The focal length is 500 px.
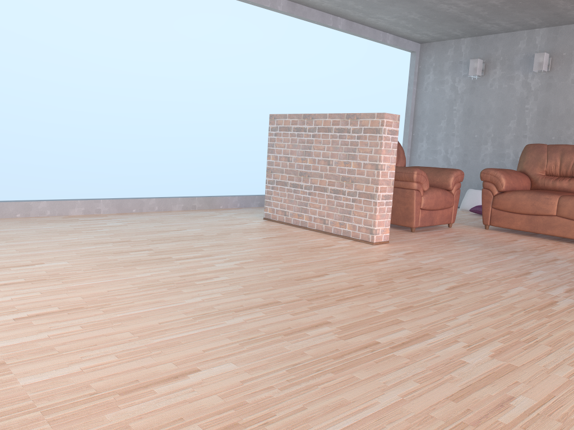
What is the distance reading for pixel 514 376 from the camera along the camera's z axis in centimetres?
173

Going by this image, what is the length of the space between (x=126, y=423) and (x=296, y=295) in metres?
1.31

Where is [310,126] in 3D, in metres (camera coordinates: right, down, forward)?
(0.21, -0.81, 4.51)

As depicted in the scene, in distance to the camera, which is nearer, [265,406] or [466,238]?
[265,406]

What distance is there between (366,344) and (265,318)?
459 millimetres

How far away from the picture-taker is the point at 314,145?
448 centimetres

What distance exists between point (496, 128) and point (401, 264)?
174 inches

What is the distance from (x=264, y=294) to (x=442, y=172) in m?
3.35

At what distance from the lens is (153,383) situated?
153 cm

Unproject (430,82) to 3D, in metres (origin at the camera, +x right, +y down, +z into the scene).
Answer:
(2.21, -2.05, 7.67)

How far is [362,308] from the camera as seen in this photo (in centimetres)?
238

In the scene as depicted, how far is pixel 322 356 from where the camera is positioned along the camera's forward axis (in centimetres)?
180

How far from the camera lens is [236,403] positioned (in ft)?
4.72

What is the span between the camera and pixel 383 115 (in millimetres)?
3901

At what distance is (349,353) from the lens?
184 centimetres

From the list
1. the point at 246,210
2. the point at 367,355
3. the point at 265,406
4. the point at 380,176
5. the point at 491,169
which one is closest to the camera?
the point at 265,406

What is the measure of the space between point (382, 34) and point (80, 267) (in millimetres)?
5784

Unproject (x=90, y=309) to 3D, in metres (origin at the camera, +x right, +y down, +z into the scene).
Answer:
(-0.85, 0.41, 2.14)

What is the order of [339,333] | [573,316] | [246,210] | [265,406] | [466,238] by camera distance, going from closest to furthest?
[265,406] → [339,333] → [573,316] → [466,238] → [246,210]

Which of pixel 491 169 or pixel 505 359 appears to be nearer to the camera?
pixel 505 359

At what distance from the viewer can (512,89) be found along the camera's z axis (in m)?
6.75

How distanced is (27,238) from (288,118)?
246 centimetres

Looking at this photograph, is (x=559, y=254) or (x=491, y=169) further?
(x=491, y=169)
